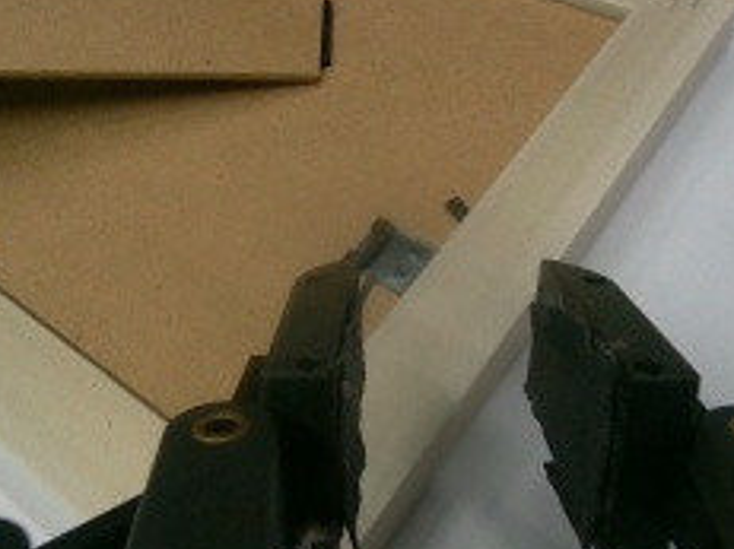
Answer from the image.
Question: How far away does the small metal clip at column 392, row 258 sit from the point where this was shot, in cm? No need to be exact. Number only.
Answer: 15

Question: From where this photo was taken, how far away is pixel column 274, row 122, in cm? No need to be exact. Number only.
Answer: 19

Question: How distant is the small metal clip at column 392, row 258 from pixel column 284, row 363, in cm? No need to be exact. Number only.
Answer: 8

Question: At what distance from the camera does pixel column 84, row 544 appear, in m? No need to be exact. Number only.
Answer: 0.06

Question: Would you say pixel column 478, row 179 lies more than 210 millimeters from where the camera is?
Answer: no

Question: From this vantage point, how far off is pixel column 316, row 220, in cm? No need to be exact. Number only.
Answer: 16

